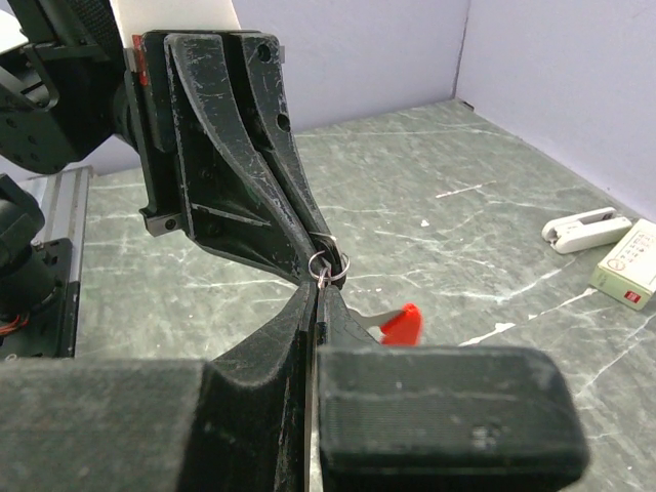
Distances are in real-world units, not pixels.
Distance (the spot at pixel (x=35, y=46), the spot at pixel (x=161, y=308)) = 0.293 meters
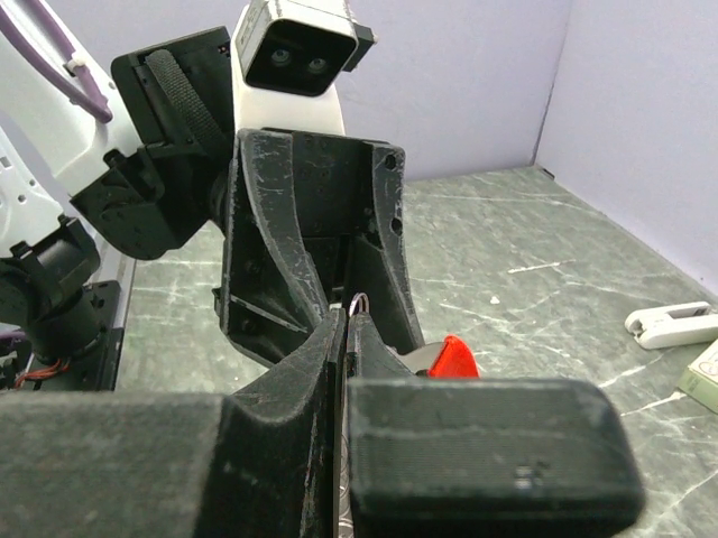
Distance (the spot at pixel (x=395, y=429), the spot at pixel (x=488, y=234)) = 0.660 meters
